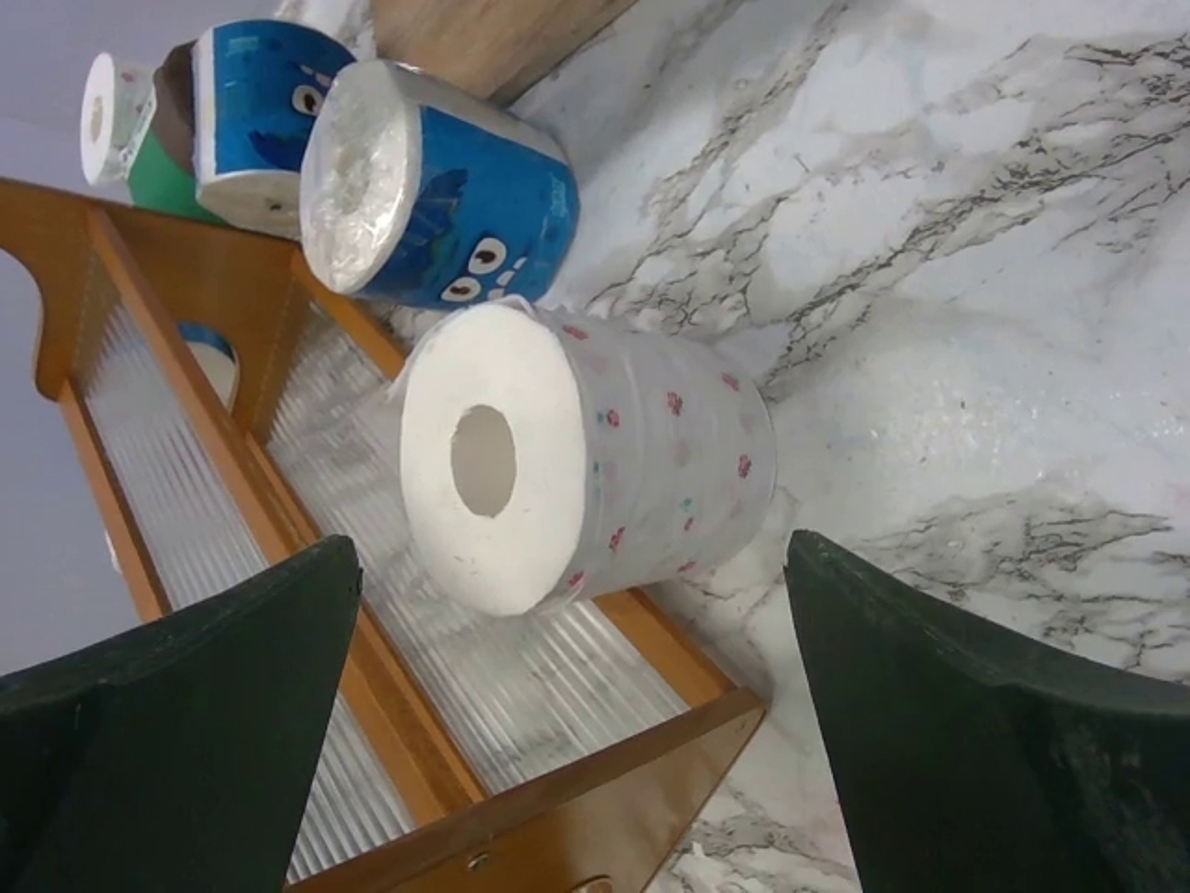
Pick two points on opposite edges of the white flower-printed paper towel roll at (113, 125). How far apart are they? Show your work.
True size ≈ 9.8 cm
Edges: (104, 181), (124, 62)
Size in the image = √((124 − 104)² + (181 − 62)²) = 121 px
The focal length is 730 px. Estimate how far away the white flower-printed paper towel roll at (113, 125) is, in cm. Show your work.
Depth = focal length × true size / size in the image = 730 × 9.8 / 121 = 59.1 cm
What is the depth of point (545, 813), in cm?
20.6
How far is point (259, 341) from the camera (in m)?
0.572
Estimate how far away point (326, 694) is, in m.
0.129
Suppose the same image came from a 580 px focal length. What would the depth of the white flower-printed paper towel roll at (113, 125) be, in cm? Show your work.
Depth = focal length × true size / size in the image = 580 × 9.8 / 121 = 47.0 cm
